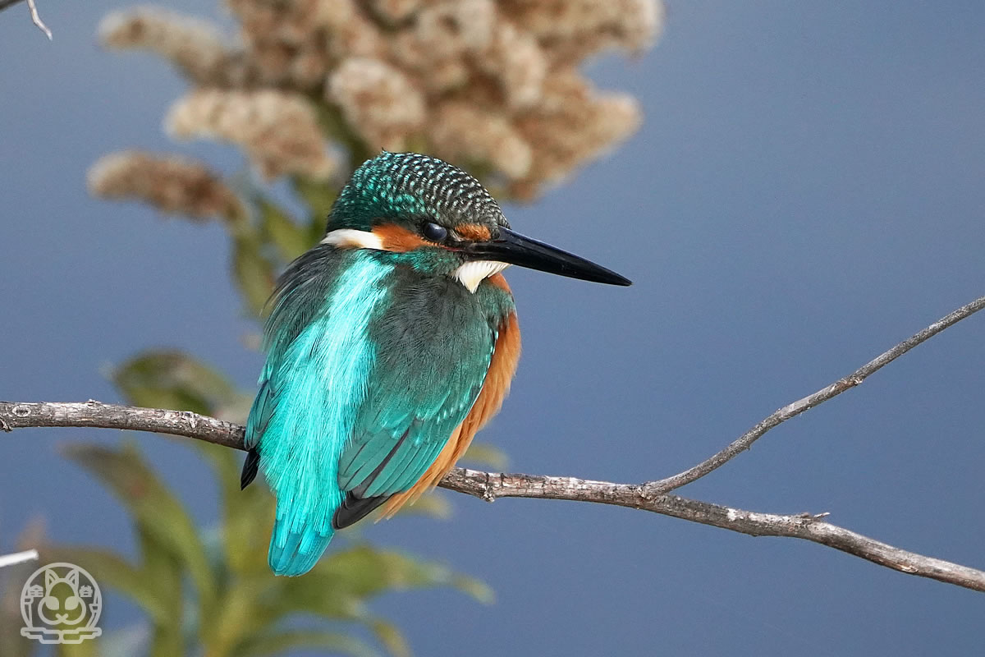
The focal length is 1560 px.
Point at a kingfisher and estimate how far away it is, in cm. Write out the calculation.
Location: (388, 350)
Edge pixels: (276, 572), (474, 178)
Apparent span = sqrt((474 - 276)^2 + (572 - 178)^2) = 441 px
Physical span: about 10.8 cm
Distance from the camera = focal length * physical span / apparent span = 1560 * 10.8 / 441 = 38.2 cm
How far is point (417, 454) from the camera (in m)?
0.376
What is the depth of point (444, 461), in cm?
39.0
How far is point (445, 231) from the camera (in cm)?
38.9
